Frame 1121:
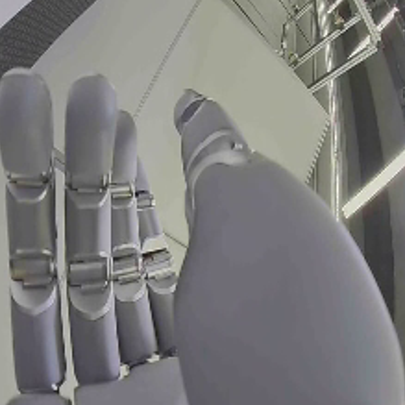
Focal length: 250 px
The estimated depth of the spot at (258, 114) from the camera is 1022 millimeters.
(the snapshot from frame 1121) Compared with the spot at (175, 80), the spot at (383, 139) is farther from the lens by 843 millimeters.
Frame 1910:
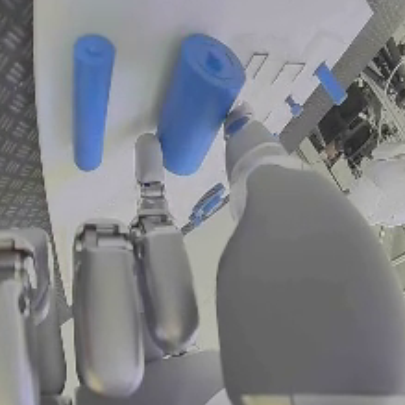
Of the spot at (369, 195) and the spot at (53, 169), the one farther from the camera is the spot at (369, 195).
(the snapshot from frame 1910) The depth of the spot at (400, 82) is 616 millimeters.
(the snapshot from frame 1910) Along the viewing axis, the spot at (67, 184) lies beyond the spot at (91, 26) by 53 millimeters.
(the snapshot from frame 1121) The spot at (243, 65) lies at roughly 964 millimeters from the camera.
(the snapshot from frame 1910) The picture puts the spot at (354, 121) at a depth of 1710 millimeters.
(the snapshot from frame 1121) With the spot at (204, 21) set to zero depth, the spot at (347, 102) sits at 1199 millimeters.
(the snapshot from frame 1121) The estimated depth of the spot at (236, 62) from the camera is 952 millimeters.
